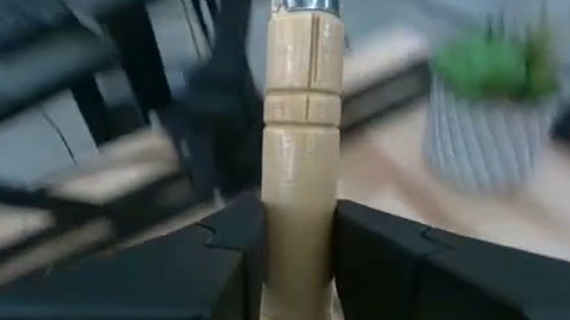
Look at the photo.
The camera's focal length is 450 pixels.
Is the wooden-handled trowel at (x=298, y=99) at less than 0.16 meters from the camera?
Yes
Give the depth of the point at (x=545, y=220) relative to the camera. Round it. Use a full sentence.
From the viewpoint of this photo, the point at (x=545, y=220) is 0.52 meters away.
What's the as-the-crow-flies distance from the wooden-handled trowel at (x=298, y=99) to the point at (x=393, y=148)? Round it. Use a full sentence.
The straight-line distance between the wooden-handled trowel at (x=298, y=99) and the point at (x=393, y=148) is 0.54 meters.
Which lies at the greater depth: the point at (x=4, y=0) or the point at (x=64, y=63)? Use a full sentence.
Of the point at (x=4, y=0) and the point at (x=64, y=63), the camera is farther from the point at (x=4, y=0).
